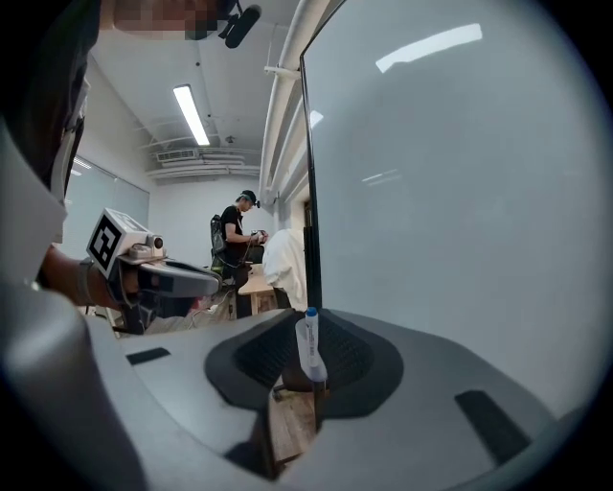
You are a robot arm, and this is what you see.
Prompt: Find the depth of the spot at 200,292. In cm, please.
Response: 15.5cm

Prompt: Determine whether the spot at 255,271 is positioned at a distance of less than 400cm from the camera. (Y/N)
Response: Y

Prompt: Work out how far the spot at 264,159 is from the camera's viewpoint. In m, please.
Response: 1.395m

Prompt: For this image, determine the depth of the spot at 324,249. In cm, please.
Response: 26.4cm

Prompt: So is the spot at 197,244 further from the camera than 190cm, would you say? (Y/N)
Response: Y

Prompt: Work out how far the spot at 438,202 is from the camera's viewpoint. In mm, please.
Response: 99mm

